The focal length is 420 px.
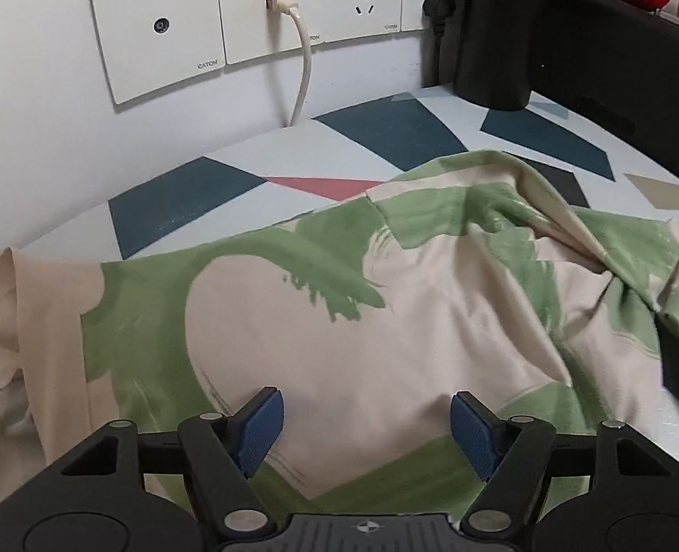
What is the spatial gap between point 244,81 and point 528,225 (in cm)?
20.9

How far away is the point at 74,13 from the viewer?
16.9cm

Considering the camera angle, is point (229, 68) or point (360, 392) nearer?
point (360, 392)

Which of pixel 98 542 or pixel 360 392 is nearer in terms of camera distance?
pixel 98 542

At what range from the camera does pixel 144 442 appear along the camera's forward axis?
87 mm

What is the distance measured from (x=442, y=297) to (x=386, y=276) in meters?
0.025

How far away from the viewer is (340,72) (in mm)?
309

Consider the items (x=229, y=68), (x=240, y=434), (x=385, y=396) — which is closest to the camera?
(x=240, y=434)

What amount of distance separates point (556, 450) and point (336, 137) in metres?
0.242

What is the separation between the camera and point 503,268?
0.171m

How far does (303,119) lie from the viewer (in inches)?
12.47

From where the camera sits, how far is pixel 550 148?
28.1 centimetres

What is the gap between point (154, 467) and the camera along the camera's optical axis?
8.6 centimetres

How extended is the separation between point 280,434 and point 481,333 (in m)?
0.082

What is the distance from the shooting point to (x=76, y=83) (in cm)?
19.8

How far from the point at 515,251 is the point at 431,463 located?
0.107 m

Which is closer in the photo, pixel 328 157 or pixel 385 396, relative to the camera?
pixel 385 396

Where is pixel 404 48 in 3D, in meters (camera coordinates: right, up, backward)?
(0.053, 0.198, -0.325)

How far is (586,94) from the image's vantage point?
1.081ft

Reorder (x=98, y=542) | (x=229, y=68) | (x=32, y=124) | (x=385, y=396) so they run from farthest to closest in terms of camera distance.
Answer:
(x=229, y=68), (x=32, y=124), (x=385, y=396), (x=98, y=542)

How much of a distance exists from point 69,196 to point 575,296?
0.302 m

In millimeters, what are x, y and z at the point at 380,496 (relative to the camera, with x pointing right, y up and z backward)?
(12, -68, -118)

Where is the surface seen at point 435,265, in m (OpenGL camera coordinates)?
(0.042, 0.005, -0.181)
